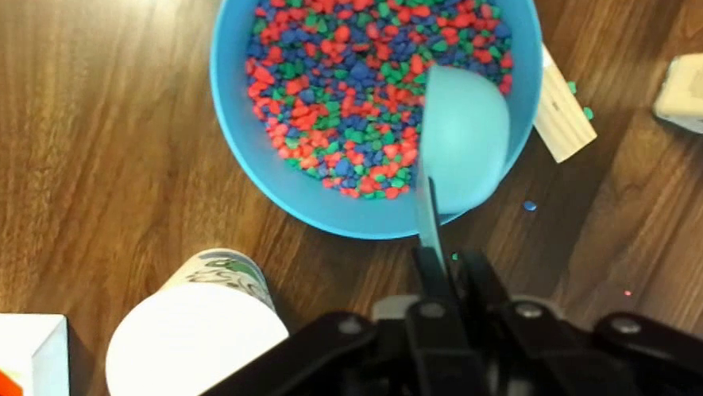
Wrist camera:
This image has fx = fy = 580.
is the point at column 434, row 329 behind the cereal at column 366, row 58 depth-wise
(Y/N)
N.
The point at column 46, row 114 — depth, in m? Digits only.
0.345
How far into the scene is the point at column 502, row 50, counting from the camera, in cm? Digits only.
32.8
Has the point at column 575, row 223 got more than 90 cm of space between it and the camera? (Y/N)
N.
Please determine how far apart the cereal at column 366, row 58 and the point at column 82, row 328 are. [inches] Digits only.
9.8
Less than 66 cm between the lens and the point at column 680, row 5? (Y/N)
Y.
